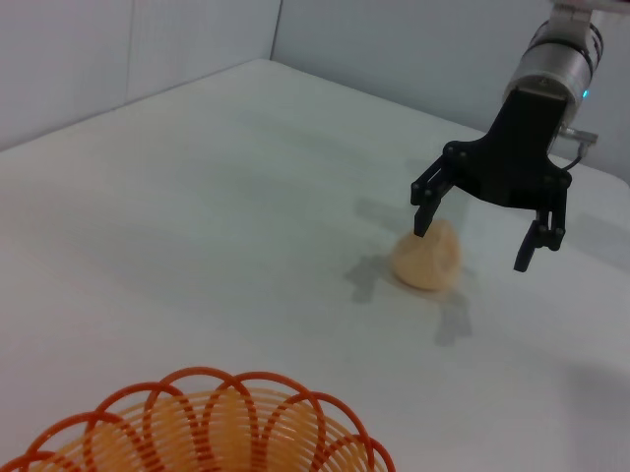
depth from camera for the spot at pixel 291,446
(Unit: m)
0.283 meters.
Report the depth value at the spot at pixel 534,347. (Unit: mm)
421 millimeters.
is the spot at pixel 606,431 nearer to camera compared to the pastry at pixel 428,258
Yes.
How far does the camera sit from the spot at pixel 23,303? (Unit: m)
0.335 meters.
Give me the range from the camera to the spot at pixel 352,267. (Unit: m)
0.451 meters.
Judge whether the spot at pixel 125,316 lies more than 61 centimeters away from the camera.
No.
